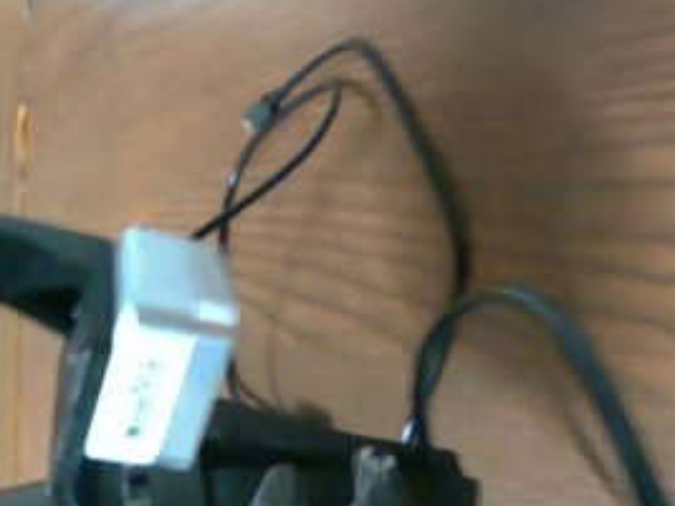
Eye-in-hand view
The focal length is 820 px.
[request] Pixel (193, 451) or pixel (643, 363): which one is nearer the camera? Answer in a sentence.
[reply] Of pixel (193, 451) and pixel (643, 363), the shallower in depth is pixel (193, 451).
[request] Which is nearer to the camera, would you say: pixel (506, 418) or pixel (200, 130)? Answer in a sentence.
[reply] Between pixel (200, 130) and pixel (506, 418), the nearer to the camera turns out to be pixel (506, 418).
[request] Depth reading at pixel (264, 213)? Answer in a sentence.
[reply] From where the picture was taken, pixel (264, 213) is about 0.434 m away.
[request] How far into the scene is pixel (223, 77), counting from the camera? Answer in a sentence.
[reply] The depth of pixel (223, 77) is 0.477 m.
[request] Could you check if pixel (168, 158) is closer to the camera than 0.3 m? (yes/no)
[reply] no
[request] Give the 3D distance separating pixel (200, 130) and pixel (643, 363). Answer in a sentence.
[reply] Between pixel (200, 130) and pixel (643, 363), the distance is 0.331 m.
